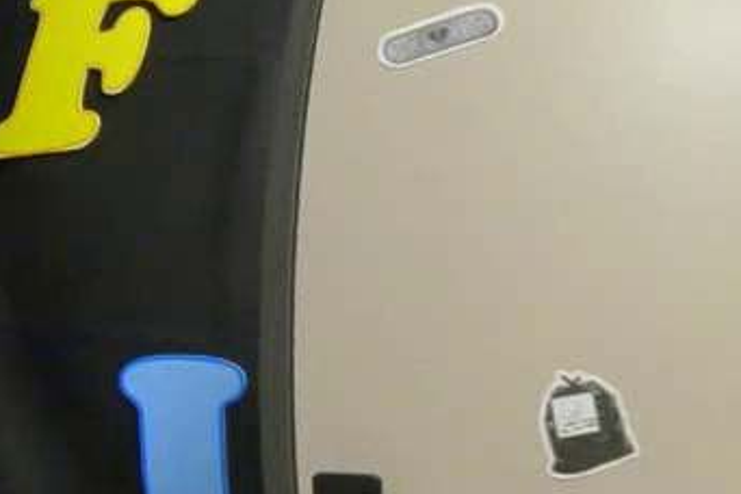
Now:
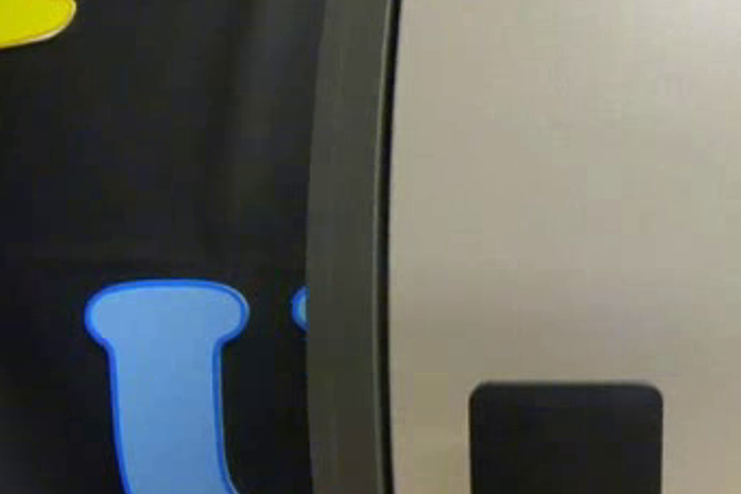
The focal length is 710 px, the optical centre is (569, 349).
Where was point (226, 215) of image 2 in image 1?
[228, 305]
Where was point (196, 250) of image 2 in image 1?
[206, 331]
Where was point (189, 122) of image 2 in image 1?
[197, 229]
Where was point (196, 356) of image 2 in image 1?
[206, 415]
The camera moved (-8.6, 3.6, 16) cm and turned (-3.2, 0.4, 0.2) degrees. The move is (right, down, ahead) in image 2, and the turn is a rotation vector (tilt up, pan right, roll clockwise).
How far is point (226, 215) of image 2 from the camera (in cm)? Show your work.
Match in image 1: (228, 305)
Lens distortion: too large to triangulate
Estimated depth ≈ 52.1 cm
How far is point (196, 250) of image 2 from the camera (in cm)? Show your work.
Match in image 1: (206, 331)
Lens distortion: too large to triangulate
Estimated depth ≈ 51.5 cm
